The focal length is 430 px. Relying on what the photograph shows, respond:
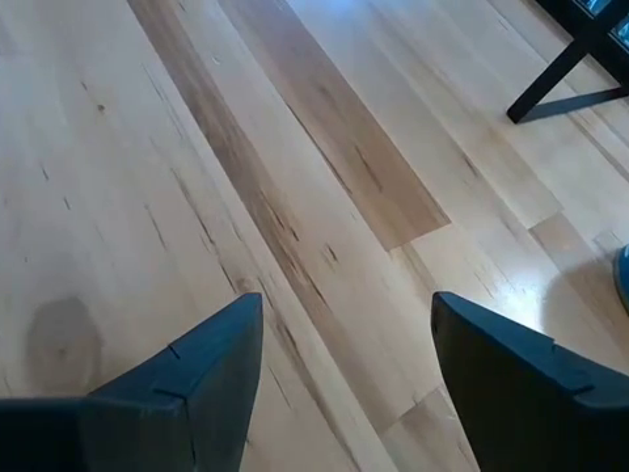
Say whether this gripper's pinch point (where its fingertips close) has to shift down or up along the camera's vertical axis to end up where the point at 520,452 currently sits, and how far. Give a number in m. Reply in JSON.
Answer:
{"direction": "down", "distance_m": 0.017}

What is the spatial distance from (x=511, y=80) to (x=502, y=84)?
0.016 m

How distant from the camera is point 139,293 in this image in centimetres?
12.0

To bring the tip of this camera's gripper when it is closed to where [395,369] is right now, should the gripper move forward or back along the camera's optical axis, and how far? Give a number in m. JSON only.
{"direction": "forward", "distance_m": 0.030}

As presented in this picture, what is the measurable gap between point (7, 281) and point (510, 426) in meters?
0.120

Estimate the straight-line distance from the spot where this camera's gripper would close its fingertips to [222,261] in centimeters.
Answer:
4.9

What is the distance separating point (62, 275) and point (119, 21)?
0.118 metres

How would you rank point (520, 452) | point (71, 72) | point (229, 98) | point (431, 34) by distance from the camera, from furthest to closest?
point (431, 34)
point (229, 98)
point (71, 72)
point (520, 452)

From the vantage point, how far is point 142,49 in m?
0.172

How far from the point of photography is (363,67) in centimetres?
22.9

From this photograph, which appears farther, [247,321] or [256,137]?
[256,137]

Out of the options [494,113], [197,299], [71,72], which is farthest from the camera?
[494,113]

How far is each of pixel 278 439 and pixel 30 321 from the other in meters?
0.070

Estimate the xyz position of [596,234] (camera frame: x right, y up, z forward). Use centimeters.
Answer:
(15.6, 0.1, 23.3)

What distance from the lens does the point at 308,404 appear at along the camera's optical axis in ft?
0.399

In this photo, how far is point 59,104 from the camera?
0.468ft

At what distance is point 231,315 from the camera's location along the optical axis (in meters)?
0.089

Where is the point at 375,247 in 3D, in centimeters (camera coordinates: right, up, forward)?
(2.3, -0.4, 16.4)

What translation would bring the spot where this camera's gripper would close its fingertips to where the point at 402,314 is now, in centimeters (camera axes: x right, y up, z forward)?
(2.1, -0.9, 4.3)

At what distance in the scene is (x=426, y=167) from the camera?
203 millimetres

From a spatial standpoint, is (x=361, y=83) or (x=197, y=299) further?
(x=361, y=83)

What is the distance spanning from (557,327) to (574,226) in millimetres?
75

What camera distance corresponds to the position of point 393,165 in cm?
19.5

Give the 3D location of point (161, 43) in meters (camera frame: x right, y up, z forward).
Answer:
(-0.064, 0.081, 0.178)

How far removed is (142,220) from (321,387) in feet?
0.245

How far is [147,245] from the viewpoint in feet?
0.420

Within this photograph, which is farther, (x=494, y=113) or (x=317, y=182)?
(x=494, y=113)
